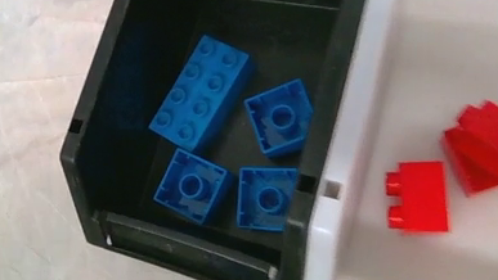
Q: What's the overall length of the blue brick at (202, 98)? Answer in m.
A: 0.062 meters end to end.
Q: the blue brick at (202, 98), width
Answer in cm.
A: Looks like 3.6 centimeters.
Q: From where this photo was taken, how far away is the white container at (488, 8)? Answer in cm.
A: About 24.4 centimeters from the camera.
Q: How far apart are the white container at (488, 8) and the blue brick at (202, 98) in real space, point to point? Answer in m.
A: Best guess: 0.150 meters.
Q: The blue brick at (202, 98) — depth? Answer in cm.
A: About 28.5 centimeters from the camera.
